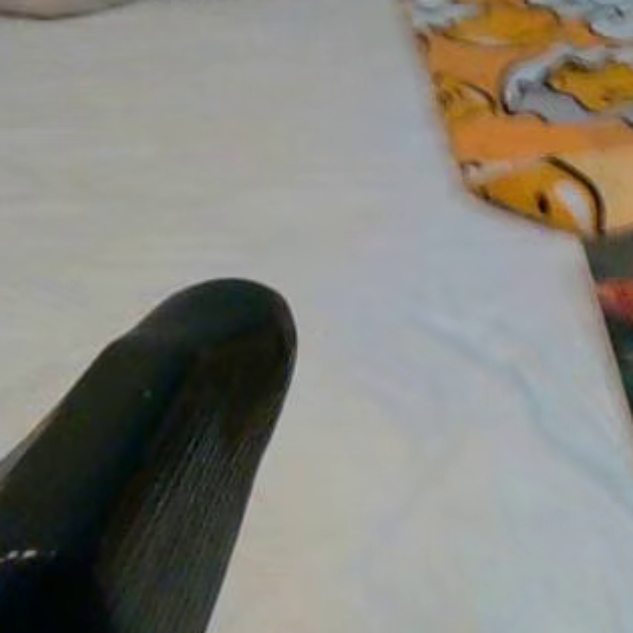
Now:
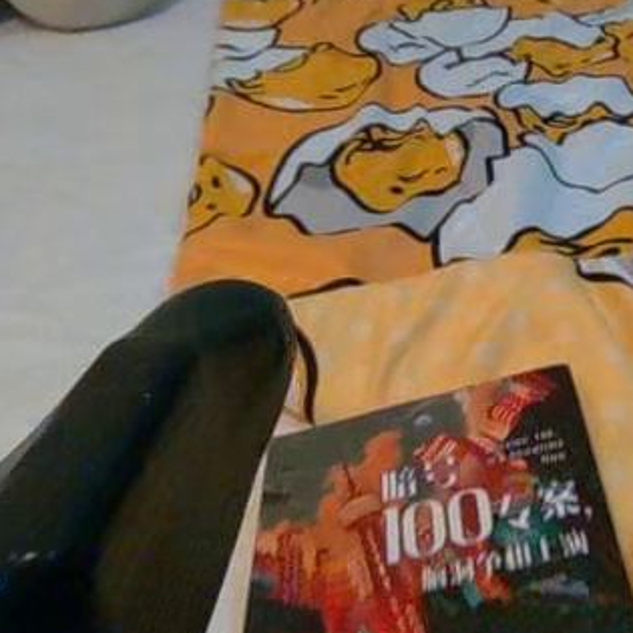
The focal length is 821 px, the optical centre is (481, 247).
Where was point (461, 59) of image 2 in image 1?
[619, 12]
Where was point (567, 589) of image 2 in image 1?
out of view
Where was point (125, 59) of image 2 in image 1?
[322, 11]
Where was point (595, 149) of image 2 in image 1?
out of view
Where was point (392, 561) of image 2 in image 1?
out of view
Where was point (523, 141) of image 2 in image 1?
out of view
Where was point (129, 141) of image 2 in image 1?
[357, 67]
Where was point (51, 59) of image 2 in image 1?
[256, 10]
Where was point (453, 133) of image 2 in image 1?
out of view
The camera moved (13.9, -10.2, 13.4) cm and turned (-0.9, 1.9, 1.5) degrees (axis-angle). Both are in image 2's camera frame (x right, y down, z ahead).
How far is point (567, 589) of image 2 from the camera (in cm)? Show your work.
Same point in image 1: out of view, so can't triangulate
Depth ≈ 28.3 cm
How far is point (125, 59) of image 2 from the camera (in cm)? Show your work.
Same point in image 1: (322, 11)
Lens distortion: small
Without the rotation = (322, 11) rotated by (0.9, -1.9, -1.5) degrees = (286, 0)
Parallax in x = 286 - 125 = 161 px
Pixels from centre = 286 - 481 = -195 px
Depth = (focal length · move right - pixels from centre · move ahead) / parallax = (821 · 13.9 - (-195) · 13.4) / 161 = (11411.9 - (-2613)) / 161 = 14024.9 / 161 = 87.1 cm
